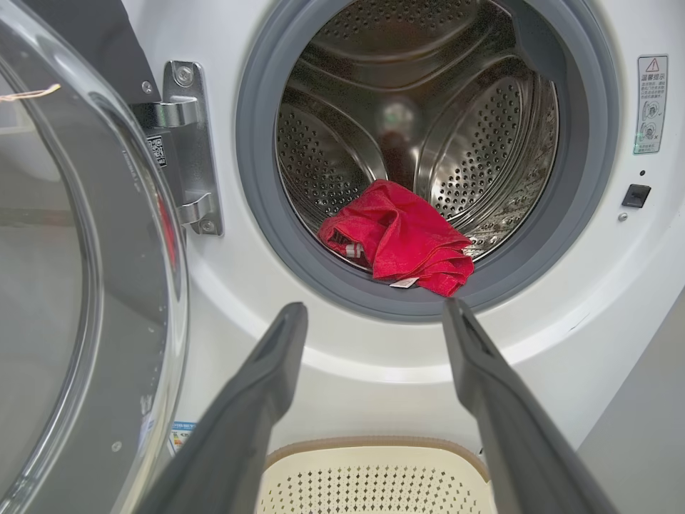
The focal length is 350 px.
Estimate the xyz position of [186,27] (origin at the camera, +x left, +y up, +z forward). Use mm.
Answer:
(113, 167, 259)

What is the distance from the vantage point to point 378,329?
0.395 meters

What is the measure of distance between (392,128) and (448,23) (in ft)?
0.593

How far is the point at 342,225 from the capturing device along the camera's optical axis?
0.420 m

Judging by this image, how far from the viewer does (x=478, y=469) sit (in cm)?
38.5

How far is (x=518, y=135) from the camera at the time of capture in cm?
61.0

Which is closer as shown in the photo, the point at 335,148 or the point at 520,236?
the point at 520,236

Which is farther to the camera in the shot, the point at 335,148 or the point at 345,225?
the point at 335,148

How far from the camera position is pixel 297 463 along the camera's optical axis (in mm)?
431

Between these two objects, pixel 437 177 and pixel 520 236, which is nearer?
pixel 520 236

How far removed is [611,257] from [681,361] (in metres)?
0.723

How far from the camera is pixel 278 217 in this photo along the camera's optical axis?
33.2cm

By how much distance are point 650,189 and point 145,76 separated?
42.5 cm

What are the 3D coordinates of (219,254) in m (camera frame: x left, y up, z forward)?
(0.117, 0.003, 0.349)

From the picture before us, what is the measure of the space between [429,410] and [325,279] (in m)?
0.220

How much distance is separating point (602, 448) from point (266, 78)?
747 mm

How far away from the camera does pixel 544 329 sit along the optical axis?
14.97 inches

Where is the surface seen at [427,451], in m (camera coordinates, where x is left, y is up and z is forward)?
(-0.103, -0.238, 0.426)

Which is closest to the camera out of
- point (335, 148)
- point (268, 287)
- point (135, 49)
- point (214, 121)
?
point (135, 49)

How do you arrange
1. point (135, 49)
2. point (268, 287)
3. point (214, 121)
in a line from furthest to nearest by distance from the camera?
point (268, 287), point (214, 121), point (135, 49)

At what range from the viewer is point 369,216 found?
0.443 m

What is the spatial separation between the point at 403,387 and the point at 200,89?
360 millimetres

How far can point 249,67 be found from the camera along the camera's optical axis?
0.270 metres
